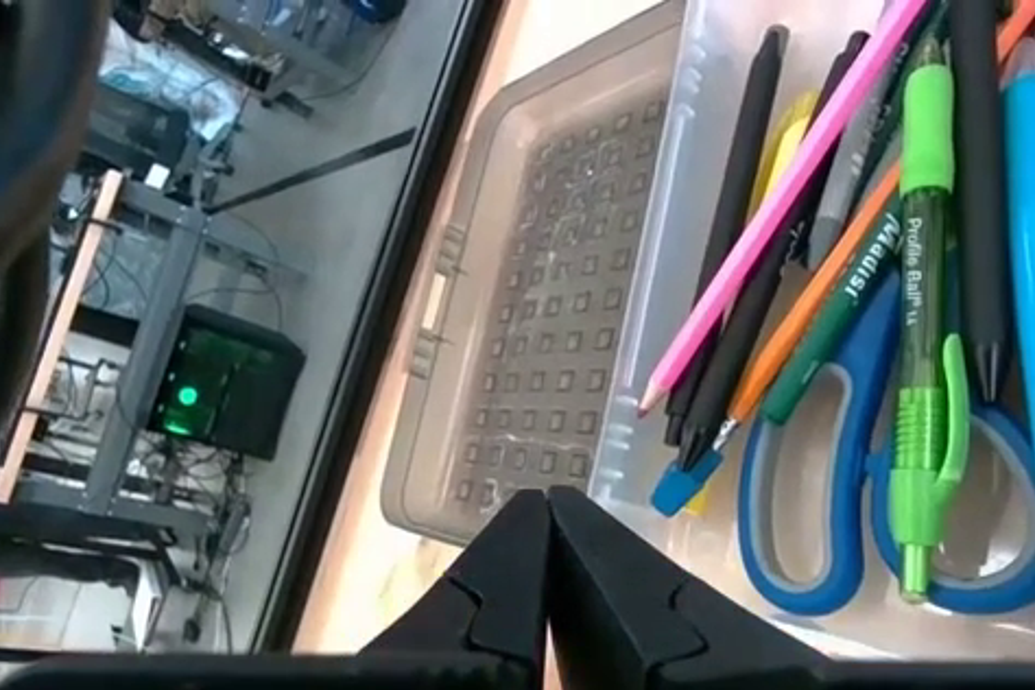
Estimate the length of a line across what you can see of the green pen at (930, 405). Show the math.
True span ≈ 13.1 cm
Edges: (924, 597), (943, 58)
Span in pixels = √((943 − 924)² + (597 − 58)²) = 539 px
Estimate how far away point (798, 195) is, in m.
0.202
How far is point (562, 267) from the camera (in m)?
0.313
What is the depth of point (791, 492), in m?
0.192
